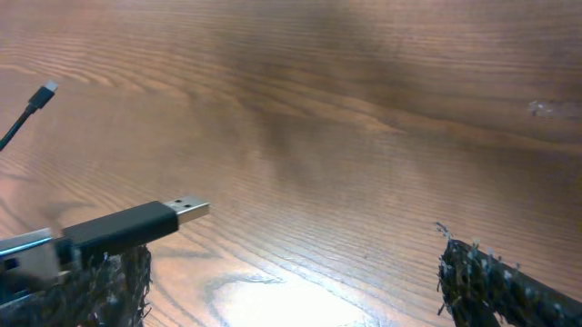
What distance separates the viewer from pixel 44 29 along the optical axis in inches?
23.15

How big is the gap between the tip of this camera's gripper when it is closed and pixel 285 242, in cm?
22.7

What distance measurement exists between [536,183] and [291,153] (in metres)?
0.23

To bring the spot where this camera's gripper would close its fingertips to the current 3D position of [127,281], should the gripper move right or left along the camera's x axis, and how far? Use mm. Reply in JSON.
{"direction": "left", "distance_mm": 47}

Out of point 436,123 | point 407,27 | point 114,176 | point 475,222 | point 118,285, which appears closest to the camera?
point 118,285

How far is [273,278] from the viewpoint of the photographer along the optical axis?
311 mm

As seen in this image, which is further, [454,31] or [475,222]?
[454,31]

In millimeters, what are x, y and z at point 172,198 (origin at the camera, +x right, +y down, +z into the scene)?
(-149, 47, 380)

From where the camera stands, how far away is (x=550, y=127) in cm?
25.9

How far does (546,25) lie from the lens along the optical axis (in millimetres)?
281

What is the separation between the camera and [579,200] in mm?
241

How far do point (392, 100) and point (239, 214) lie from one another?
212 mm

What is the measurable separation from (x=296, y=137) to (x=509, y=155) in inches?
8.13

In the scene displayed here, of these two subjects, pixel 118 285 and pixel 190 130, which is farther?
pixel 190 130

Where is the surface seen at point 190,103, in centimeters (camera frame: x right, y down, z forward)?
(-13.5, -8.2, 40.9)

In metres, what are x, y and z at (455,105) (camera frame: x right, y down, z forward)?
(0.166, -0.056, 0.291)

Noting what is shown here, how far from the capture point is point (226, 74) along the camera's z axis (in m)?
0.40

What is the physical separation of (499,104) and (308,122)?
7.41 inches

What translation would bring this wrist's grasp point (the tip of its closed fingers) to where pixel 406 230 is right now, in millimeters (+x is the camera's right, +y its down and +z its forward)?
(113, 30, 184)

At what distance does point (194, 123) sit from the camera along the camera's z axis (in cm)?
39.8

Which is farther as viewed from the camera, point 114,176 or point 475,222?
point 114,176

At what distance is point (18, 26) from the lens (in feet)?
2.05

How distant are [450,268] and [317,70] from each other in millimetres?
303

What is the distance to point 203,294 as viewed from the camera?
33.4 cm

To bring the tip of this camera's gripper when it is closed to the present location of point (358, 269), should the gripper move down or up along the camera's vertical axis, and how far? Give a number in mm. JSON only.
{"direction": "down", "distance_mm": 69}

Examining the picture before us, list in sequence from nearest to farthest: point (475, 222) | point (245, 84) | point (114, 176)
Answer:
point (475, 222) → point (245, 84) → point (114, 176)

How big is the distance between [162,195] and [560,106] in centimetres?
43.7
